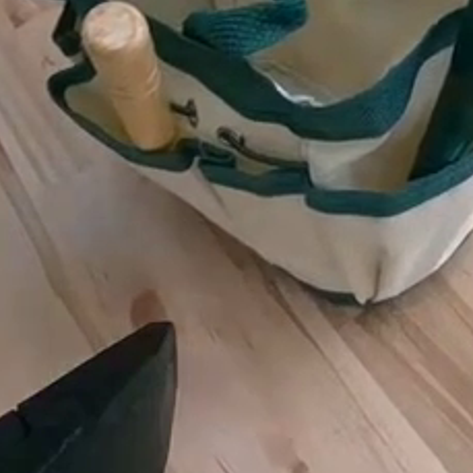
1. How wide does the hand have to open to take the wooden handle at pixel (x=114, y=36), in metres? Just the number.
0.017
